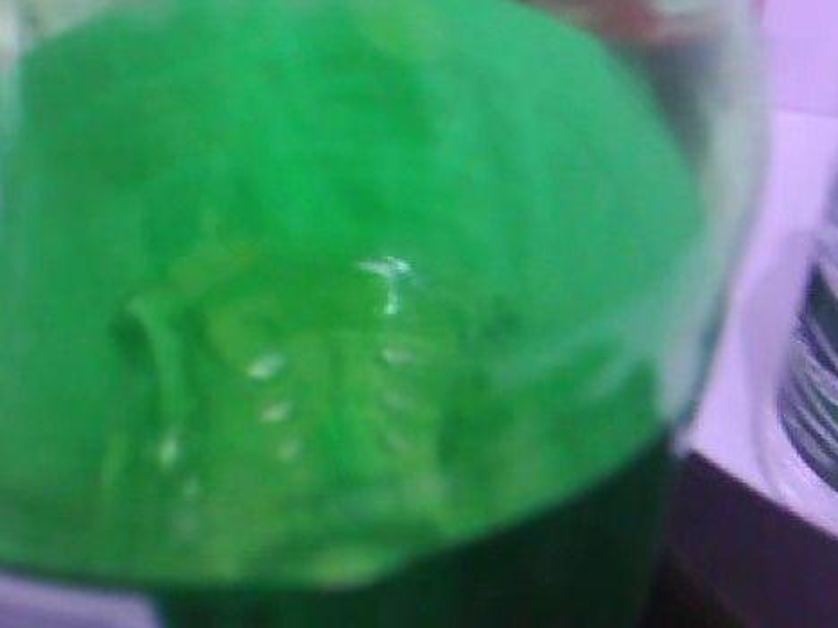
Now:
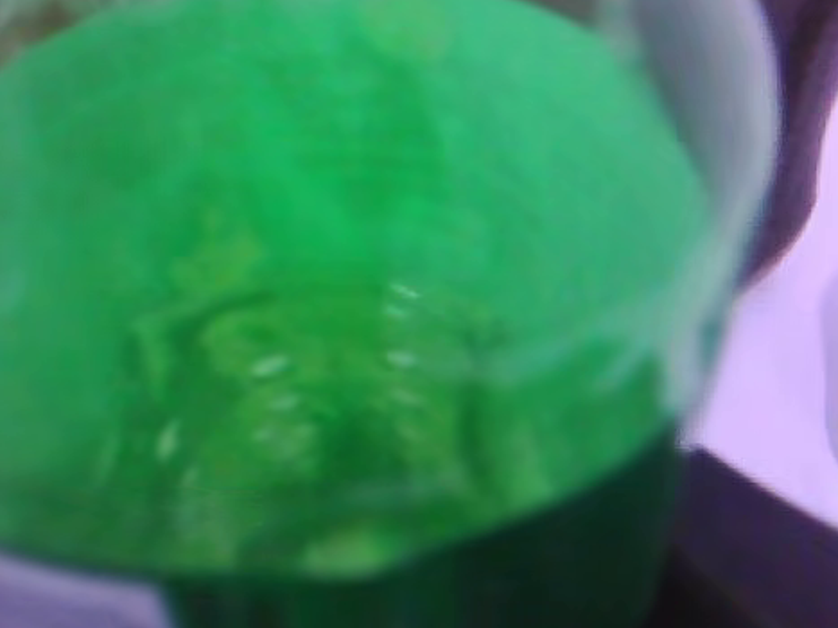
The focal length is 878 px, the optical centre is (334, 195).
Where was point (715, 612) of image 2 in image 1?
on the gripper
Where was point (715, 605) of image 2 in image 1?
on the gripper
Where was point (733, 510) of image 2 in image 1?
on the gripper
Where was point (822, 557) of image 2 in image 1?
on the gripper
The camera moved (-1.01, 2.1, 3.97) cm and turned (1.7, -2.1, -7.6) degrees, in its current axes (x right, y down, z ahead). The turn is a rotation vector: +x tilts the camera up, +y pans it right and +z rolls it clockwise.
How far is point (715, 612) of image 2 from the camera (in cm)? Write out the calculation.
Same point in image 1: it moves with the camera, so can't triangulate
Depth by eye: about 5.8 cm
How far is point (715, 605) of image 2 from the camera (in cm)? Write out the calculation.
Same point in image 1: it moves with the camera, so can't triangulate
Depth by eye: about 5.9 cm
